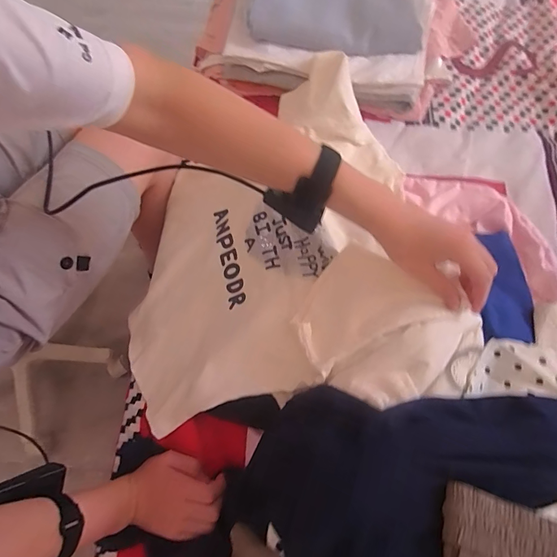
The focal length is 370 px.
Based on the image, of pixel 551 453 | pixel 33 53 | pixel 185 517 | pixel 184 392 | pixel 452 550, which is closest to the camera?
pixel 33 53

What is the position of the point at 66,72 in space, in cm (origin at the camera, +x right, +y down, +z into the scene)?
(-14.5, -14.1, 25.6)

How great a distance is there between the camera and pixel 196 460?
48.8 cm

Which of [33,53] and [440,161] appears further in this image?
[440,161]

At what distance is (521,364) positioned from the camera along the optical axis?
444 millimetres

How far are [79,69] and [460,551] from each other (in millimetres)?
466

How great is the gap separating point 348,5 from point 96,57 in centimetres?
49.7

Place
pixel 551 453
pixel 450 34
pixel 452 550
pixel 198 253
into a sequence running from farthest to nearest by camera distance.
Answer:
pixel 450 34, pixel 198 253, pixel 551 453, pixel 452 550

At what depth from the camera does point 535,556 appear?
30.3 cm

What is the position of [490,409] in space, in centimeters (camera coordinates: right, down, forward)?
(22.3, 13.7, 39.3)

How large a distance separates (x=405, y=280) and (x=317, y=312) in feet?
0.358

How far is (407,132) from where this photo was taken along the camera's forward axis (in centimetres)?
64.1

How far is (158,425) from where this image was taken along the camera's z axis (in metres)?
0.511

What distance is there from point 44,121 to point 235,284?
30.8 cm

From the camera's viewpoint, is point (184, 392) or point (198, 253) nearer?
point (184, 392)

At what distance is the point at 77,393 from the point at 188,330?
60.0cm

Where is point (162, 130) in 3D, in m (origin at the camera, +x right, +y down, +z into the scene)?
(-0.103, -0.130, 0.331)

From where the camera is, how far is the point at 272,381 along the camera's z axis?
0.455 metres

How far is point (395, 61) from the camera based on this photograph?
619mm

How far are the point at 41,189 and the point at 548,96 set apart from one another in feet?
2.691

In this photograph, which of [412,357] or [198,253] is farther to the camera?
[198,253]

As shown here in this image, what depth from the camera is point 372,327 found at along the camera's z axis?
41.6cm

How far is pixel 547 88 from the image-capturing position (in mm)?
654
